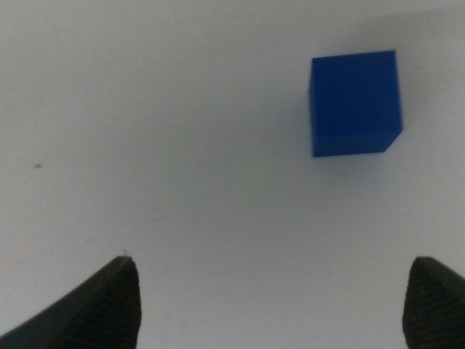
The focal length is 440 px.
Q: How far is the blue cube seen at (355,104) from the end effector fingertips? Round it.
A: About 16 centimeters.
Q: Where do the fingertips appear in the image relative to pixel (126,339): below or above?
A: Above.
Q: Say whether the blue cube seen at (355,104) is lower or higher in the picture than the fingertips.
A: Higher.
